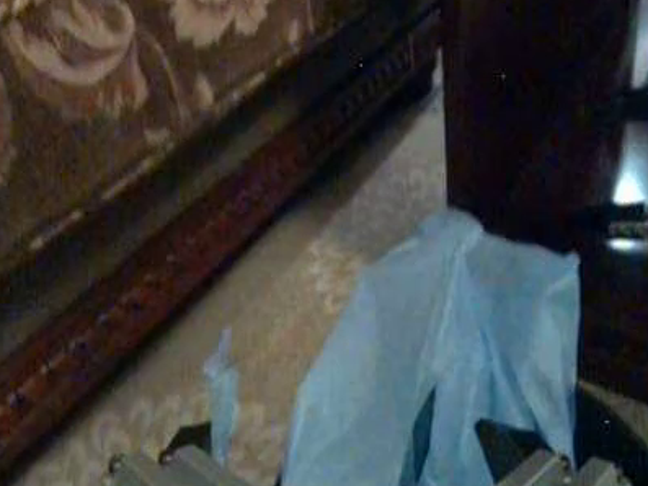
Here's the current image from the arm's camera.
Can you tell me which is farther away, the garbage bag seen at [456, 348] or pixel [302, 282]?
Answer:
pixel [302, 282]
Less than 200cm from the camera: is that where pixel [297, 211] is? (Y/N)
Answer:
Y
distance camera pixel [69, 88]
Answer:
55.1cm
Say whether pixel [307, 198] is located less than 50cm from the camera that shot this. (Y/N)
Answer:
N
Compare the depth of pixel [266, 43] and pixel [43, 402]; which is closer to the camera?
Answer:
pixel [43, 402]
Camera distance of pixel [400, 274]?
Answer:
33.7cm
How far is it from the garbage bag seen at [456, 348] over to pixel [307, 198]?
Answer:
80.8cm
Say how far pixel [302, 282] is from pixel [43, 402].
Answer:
42.0cm
